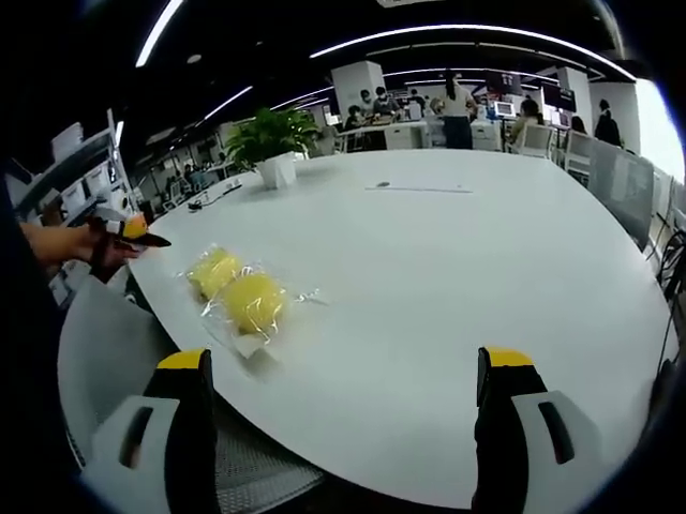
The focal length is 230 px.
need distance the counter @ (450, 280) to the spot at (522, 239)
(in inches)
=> 6.7in
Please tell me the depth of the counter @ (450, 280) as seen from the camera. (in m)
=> 0.259m
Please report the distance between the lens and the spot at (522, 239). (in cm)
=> 28.5cm
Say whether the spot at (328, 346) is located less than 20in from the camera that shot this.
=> yes
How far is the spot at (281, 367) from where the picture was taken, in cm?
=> 20.5cm
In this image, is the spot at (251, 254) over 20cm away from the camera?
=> yes
